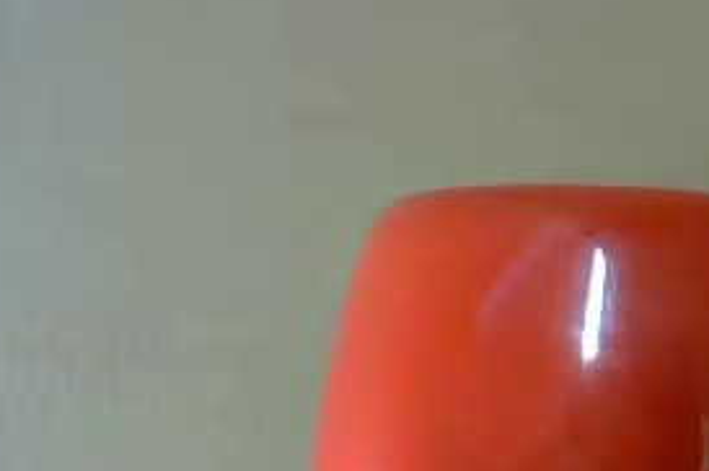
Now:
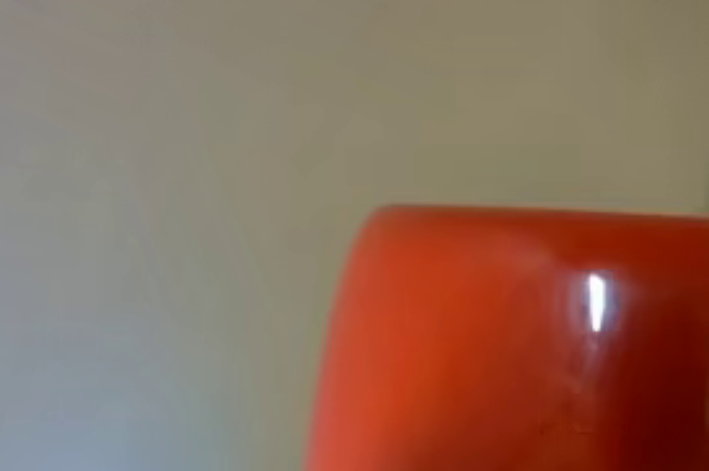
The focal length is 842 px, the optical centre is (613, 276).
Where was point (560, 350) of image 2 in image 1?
moved
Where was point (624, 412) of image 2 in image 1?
moved
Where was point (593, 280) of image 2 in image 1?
moved
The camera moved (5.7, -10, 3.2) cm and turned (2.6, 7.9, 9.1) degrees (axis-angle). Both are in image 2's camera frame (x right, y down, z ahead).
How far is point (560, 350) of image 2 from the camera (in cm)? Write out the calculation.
Same point in image 1: it moved, so can't triangulate
Depth by eye ≈ 6.8 cm
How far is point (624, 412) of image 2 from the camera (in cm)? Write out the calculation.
Same point in image 1: it moved, so can't triangulate
Depth by eye ≈ 6.7 cm
